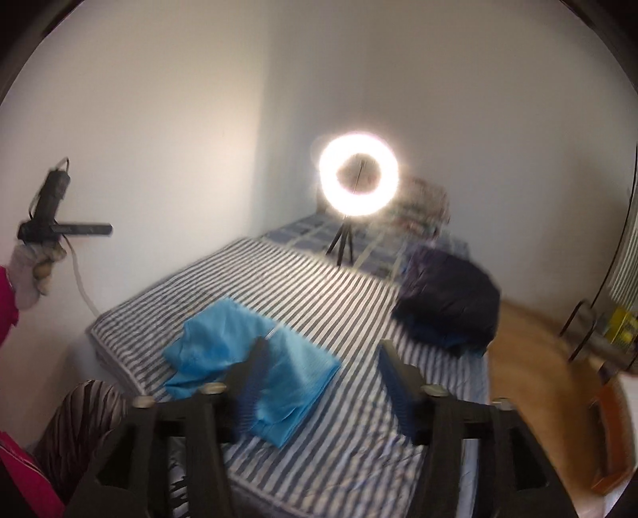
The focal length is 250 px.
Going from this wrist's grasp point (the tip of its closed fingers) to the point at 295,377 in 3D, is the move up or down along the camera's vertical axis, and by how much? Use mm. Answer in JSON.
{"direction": "down", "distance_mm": 174}

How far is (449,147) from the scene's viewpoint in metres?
1.39

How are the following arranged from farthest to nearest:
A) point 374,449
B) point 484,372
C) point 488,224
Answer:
point 488,224
point 484,372
point 374,449

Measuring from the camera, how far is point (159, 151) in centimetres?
56.0

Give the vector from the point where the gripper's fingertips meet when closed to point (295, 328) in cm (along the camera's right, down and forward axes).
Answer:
(-4.3, 10.4, 48.2)

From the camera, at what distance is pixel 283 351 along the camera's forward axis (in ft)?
1.71

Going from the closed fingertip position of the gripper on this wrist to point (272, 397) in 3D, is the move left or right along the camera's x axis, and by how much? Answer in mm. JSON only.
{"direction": "left", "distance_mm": 74}

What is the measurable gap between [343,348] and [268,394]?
227 millimetres

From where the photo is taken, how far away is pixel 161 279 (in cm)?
75.8

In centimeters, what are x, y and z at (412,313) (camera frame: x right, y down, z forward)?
(28.0, 11.3, 64.5)

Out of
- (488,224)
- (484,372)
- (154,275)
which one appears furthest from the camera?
(488,224)

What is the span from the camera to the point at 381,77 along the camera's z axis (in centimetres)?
136.6

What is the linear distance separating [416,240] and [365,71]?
134.9 centimetres

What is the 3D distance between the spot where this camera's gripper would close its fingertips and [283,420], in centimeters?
34.2

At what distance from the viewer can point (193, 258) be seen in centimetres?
87.0

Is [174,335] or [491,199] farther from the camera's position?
[491,199]

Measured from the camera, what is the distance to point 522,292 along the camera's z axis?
147.1cm

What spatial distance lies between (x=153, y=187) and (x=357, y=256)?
0.84 m

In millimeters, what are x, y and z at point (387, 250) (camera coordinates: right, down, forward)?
(383, -117, 1222)

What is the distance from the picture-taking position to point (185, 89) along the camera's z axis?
0.51 m

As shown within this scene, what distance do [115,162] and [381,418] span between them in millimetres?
873

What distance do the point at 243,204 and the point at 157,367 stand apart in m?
0.76

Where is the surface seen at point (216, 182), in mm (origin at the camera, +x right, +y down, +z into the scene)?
(-354, -333, 820)

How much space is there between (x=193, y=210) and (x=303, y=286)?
0.47 meters

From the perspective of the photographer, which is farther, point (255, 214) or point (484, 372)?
point (255, 214)

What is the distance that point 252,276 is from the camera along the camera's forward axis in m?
0.80
